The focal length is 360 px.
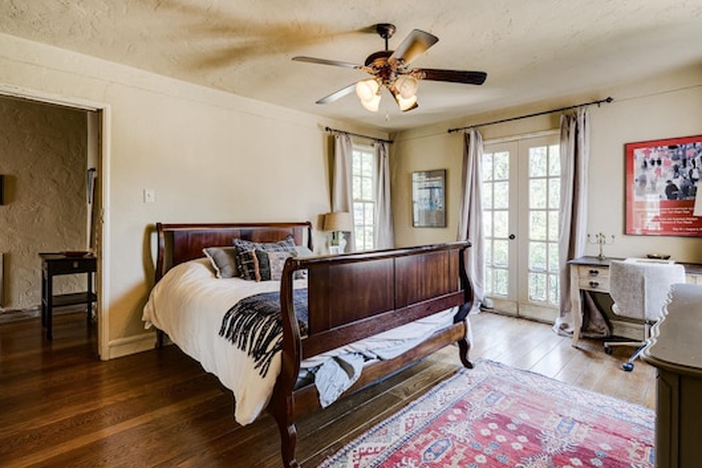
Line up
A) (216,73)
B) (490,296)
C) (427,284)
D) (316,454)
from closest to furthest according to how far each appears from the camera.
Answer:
1. (316,454)
2. (427,284)
3. (216,73)
4. (490,296)

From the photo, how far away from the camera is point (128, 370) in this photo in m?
3.03

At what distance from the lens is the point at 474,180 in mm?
4408

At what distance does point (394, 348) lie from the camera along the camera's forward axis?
2.36 m

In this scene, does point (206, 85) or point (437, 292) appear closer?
point (437, 292)

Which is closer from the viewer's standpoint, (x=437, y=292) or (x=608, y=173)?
(x=437, y=292)

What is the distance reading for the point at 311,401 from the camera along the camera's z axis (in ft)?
6.25

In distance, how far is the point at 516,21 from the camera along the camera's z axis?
2.33m

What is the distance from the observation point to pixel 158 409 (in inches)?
94.5

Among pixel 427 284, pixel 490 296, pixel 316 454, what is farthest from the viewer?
pixel 490 296

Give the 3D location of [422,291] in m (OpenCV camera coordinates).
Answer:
(0.52, 0.40, 2.55)

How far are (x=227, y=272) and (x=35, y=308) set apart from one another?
10.3 feet

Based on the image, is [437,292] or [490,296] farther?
[490,296]

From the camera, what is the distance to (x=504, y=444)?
1.91 meters

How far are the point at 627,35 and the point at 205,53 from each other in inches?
124

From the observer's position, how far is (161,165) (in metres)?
3.50

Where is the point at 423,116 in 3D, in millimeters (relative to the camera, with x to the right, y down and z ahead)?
(951, -1518, 4586)

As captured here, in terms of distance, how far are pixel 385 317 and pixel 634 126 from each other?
3.13 metres

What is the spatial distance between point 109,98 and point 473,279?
13.6 feet

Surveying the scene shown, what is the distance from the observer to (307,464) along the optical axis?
184 centimetres

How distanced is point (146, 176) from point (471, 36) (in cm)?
300

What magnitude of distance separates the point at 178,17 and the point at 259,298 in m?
1.90

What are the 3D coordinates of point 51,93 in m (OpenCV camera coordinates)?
(-2.31, -1.09, 2.94)
